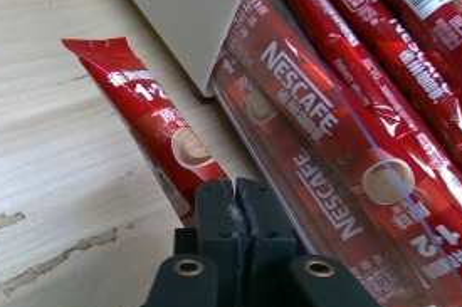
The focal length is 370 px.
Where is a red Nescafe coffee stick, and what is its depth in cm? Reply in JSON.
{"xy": [183, 165], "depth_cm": 10.2}
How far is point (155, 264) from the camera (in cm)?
15.0
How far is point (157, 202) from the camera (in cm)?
16.3
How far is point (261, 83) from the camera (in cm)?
14.3
